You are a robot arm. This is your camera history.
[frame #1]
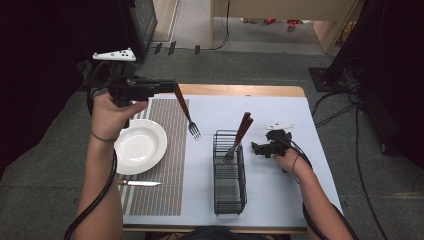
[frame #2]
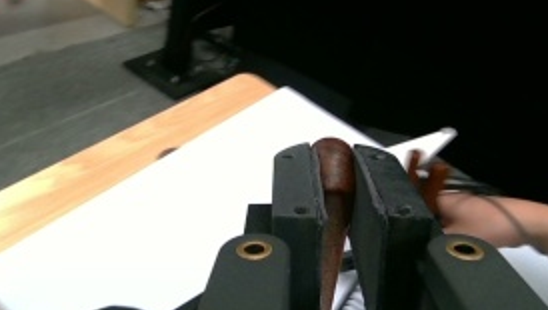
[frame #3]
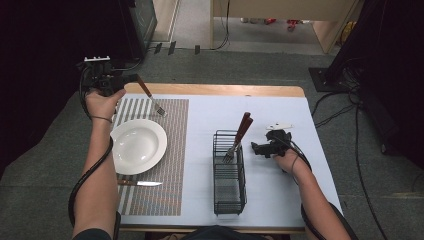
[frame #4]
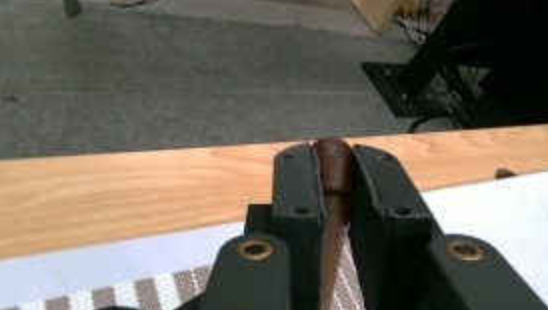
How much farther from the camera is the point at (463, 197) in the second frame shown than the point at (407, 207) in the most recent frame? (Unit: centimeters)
37.8

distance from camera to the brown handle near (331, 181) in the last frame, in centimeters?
10.5

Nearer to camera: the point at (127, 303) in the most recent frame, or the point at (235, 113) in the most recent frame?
point at (127, 303) in the most recent frame

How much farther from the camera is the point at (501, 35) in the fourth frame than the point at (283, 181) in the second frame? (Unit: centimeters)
139.3

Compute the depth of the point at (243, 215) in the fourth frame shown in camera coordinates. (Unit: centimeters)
33.6

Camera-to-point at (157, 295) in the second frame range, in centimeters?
40.7

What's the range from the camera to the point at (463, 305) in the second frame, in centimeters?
5.8

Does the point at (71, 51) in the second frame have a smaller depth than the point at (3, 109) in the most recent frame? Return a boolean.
False

